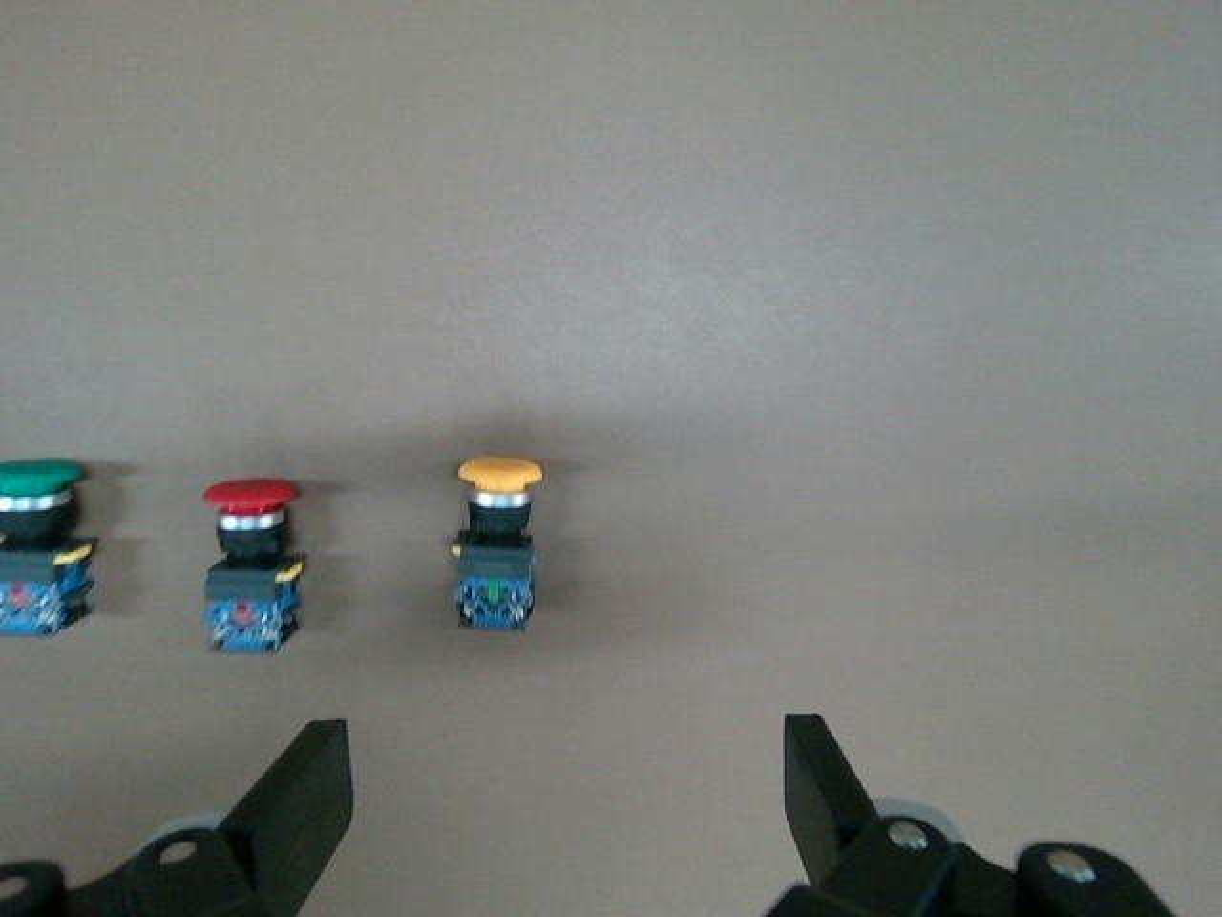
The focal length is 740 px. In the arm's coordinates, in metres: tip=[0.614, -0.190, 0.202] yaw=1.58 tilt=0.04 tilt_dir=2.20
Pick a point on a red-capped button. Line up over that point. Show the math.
Red-capped button: pixel (256, 495)
Spot straight below the gripper: (576, 539)
Gap right in the image ~ -0.147 m
Gap up in the image ~ 0.028 m
Image right, in the arm's axes = (cos(yaw), sin(yaw)) = (cos(1.58), sin(1.58)) = (-0.009, 1.000)
Image up, in the arm's axes = (-sin(yaw), cos(yaw)) = (-1.000, -0.009)
Move = gap right * image right + gap up * image up = -0.147 * (-0.009, 1.000) + 0.028 * (-1.000, -0.009) = (-0.027, -0.147) m
Goal = tip + move = (0.614, -0.190) + (-0.027, -0.147) = (0.587, -0.337) m
Distance to move = sqrt((-0.027)**2 + (-0.147)**2) = 0.149 m
Lined up already (within 0.02 m)? 0.149 >= 0.02, so no
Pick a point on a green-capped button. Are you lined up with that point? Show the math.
Green-capped button: pixel (44, 476)
Spot straight below the gripper: (576, 539)
Gap right in the image ~ -0.244 m
Gap up in the image ~ 0.038 m
Image right, in the arm's axes = (cos(yaw), sin(yaw)) = (cos(1.58), sin(1.58)) = (-0.009, 1.000)
Image up, in the arm's axes = (-sin(yaw), cos(yaw)) = (-1.000, -0.009)
Move = gap right * image right + gap up * image up = -0.244 * (-0.009, 1.000) + 0.038 * (-1.000, -0.009) = (-0.036, -0.244) m
Goal = tip + move = (0.614, -0.190) + (-0.036, -0.244) = (0.578, -0.434) m
Distance to move = sqrt((-0.036)**2 + (-0.244)**2) = 0.247 m
Lined up (within 0.02 m)? 0.247 >= 0.02, so no
